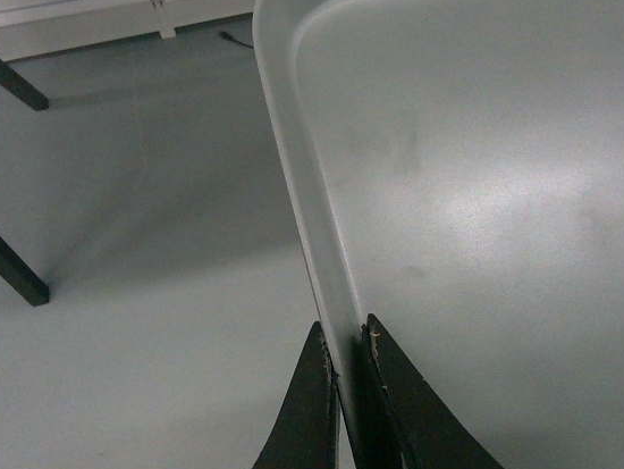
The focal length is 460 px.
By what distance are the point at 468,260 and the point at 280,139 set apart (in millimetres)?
53

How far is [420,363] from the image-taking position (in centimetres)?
10.3

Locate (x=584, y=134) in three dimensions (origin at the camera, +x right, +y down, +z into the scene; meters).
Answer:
(0.069, -0.026, 0.117)

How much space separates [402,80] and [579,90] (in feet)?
0.153

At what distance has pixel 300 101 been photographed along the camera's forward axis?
123mm

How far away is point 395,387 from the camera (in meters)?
0.075

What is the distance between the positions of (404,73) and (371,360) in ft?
0.263

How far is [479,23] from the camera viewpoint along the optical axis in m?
0.128

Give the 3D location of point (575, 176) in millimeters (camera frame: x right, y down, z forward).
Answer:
(65, -14, 113)

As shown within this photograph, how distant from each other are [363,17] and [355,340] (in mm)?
90

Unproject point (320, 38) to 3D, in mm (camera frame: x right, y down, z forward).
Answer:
(2, -55, 127)

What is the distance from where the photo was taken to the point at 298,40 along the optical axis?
0.127 meters

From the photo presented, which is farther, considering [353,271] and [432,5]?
[432,5]

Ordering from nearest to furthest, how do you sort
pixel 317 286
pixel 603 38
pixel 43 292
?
pixel 317 286, pixel 603 38, pixel 43 292

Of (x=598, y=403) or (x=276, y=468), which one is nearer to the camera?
(x=276, y=468)

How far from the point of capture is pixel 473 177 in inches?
4.45

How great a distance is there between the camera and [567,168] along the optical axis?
113 mm

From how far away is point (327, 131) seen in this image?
4.73 inches

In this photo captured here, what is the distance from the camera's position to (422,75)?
124mm

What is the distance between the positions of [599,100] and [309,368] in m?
0.105

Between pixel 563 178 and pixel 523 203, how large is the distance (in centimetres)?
1.3

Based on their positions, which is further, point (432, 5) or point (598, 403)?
point (432, 5)

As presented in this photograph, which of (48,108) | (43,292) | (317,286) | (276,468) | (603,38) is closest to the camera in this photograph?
(276,468)
